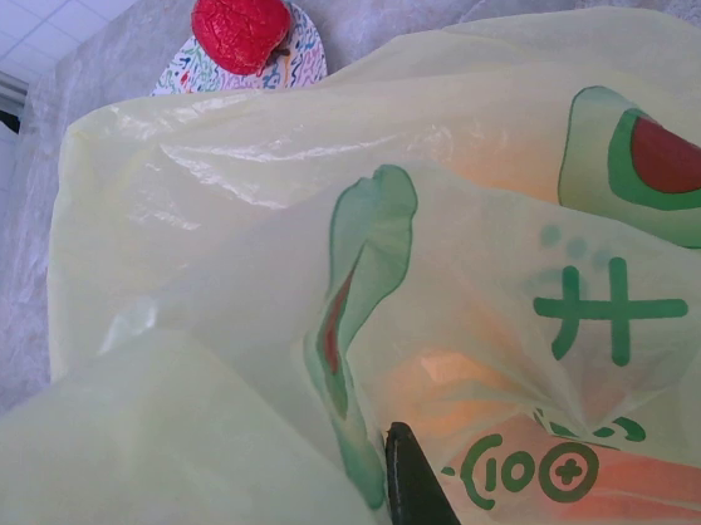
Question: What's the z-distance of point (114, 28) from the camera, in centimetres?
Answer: 60 centimetres

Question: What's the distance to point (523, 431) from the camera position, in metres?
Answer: 0.18 metres

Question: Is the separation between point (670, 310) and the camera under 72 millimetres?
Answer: no

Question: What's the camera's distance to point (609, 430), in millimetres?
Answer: 163 millimetres

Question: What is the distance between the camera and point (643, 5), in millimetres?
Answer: 219 millimetres

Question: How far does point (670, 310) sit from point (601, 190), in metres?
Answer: 0.06 metres

